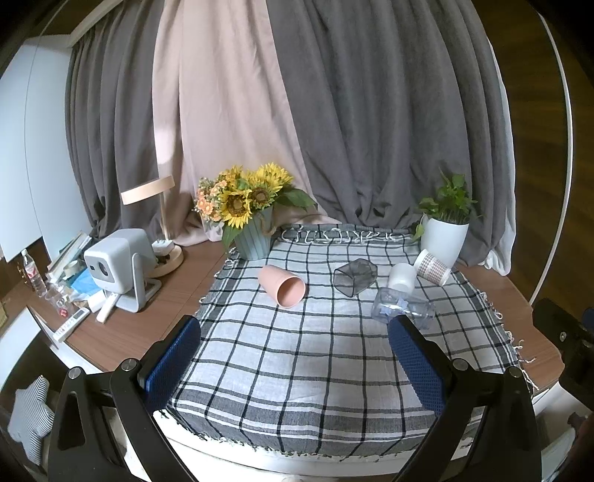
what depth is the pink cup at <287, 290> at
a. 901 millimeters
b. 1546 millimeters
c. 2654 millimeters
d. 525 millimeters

d.

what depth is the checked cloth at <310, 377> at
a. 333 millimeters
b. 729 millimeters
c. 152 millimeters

a.

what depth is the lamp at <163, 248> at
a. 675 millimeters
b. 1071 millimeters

a.

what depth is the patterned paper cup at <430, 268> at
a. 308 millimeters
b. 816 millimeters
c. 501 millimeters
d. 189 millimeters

c.

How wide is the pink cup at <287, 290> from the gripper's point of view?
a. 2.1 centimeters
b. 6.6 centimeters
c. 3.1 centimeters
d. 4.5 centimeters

b.

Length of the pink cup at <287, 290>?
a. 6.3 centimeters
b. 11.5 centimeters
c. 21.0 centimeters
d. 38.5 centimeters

b.

